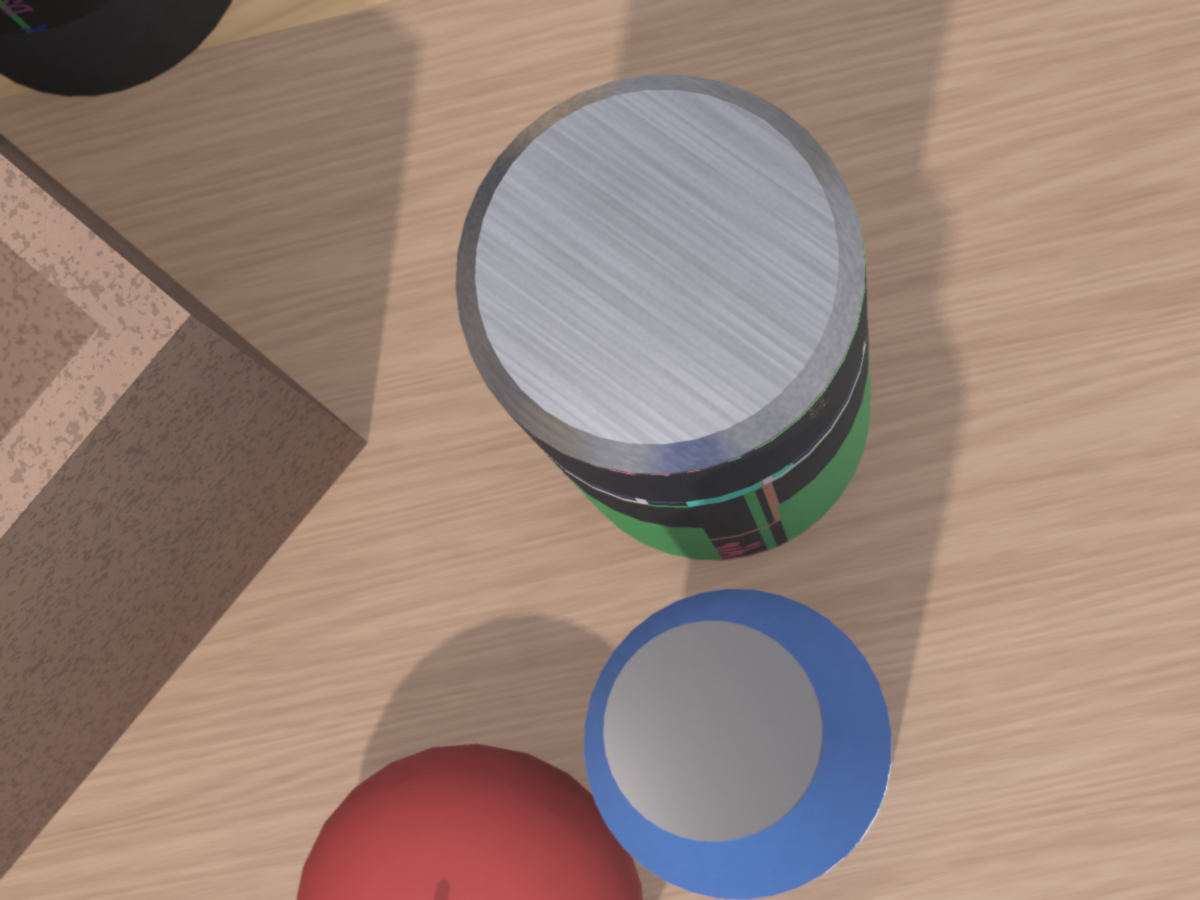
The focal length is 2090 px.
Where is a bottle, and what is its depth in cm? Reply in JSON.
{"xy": [738, 744], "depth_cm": 28.5}
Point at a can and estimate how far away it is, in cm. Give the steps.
Pixel: (675, 311)
Endpoints: (461, 326), (867, 310)
Size in pixels = √((867 − 461)² + (326 − 310)²) = 406 px
True size ≈ 6.5 cm
Distance = focal length × true size ÷ size in pixels = 2090 × 6.5 ÷ 406 = 33.5 cm
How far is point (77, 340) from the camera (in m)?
0.469
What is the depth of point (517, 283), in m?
0.334
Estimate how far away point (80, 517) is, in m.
0.360
